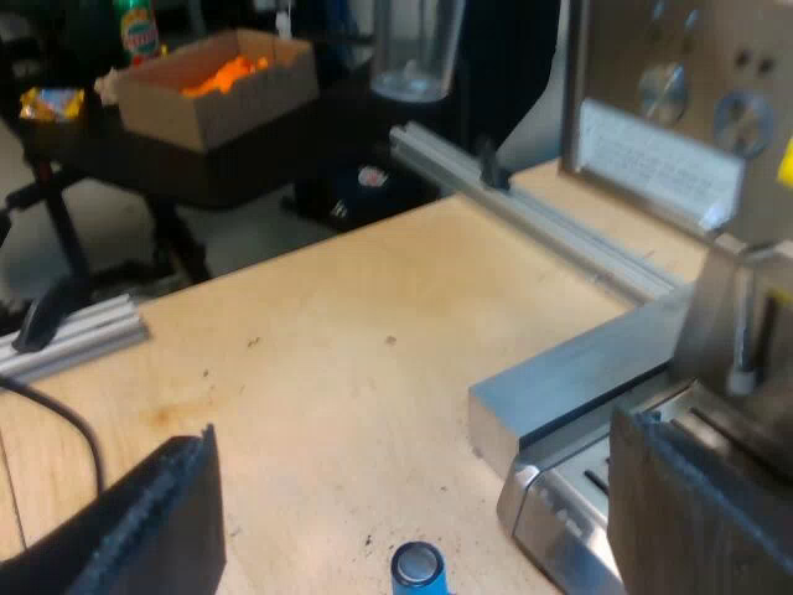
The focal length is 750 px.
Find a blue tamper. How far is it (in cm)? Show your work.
Location: (418, 568)
Endpoints: (390, 567), (445, 567)
Size in pixels = 445 - 390 = 55 px
Real size ≈ 2.5 cm
Depth = focal length · real size / size in pixels = 750 · 2.5 / 55 = 34.1 cm
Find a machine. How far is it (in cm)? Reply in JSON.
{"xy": [669, 112], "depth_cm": 25.2}
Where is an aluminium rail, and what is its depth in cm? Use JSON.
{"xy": [533, 211], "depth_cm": 67.4}
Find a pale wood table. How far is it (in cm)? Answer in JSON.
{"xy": [310, 322], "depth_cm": 60.5}
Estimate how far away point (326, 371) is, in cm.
55.9
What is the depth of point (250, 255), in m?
1.89
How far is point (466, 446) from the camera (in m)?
0.49
